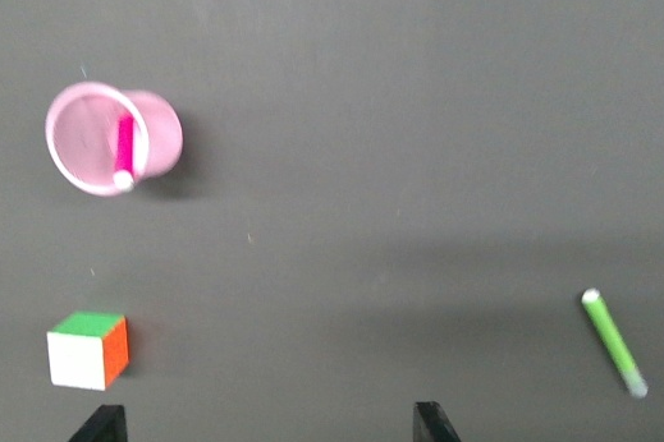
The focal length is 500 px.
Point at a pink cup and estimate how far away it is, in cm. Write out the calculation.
Location: (87, 110)
Endpoints: (46, 129), (179, 153)
Apparent size = sqrt((179 - 46)**2 + (153 - 129)**2) = 135 px
Real size ~ 12.2 cm
Depth = focal length * real size / apparent size = 500 * 12.2 / 135 = 45.2 cm
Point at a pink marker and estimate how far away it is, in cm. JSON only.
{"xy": [124, 166], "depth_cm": 42.1}
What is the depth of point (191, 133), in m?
0.505
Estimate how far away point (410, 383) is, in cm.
55.7
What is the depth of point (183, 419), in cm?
60.1
